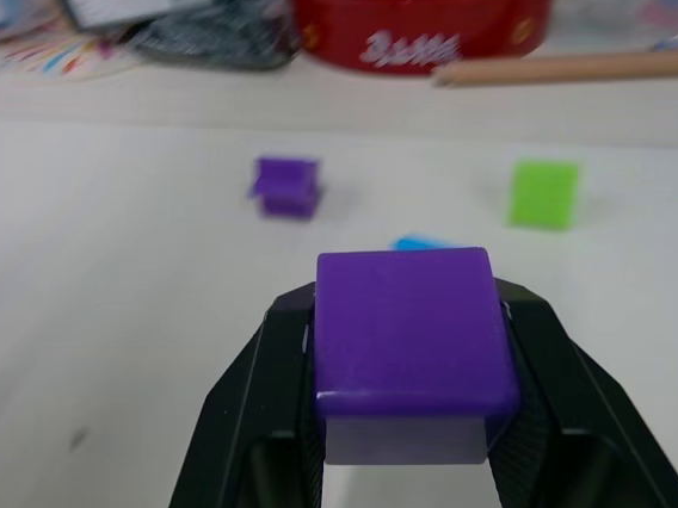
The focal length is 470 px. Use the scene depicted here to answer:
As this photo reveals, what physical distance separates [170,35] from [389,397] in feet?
1.597

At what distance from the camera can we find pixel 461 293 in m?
0.073

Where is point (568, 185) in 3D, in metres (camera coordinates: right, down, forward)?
(0.109, -0.033, 0.220)

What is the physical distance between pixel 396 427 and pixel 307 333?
1.9 cm

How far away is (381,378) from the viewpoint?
0.066 metres

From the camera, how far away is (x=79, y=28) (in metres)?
0.457

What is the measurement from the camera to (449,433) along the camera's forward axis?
0.069 meters

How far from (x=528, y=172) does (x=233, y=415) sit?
207 millimetres

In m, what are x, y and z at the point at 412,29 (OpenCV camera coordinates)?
(0.058, -0.179, 0.371)

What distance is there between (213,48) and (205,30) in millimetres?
22

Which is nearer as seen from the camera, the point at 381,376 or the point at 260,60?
the point at 381,376

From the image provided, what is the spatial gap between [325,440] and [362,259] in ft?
0.096

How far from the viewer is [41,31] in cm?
52.1

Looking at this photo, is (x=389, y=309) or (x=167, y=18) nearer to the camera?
(x=389, y=309)

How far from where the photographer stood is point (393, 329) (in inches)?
2.76

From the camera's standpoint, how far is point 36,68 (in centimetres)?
49.6

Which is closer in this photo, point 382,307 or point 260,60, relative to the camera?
point 382,307

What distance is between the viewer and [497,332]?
69 mm

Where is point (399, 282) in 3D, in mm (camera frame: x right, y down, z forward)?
(10, 4, 75)

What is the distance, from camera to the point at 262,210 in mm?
280

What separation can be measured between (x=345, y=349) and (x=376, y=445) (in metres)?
0.017
